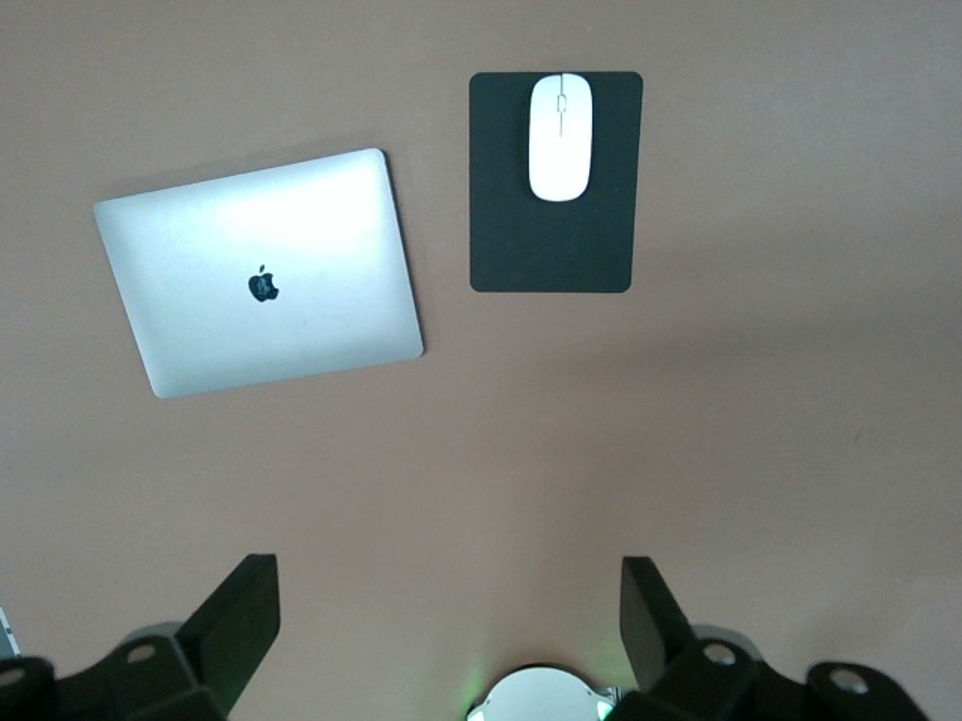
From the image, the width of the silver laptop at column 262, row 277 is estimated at 21 cm.
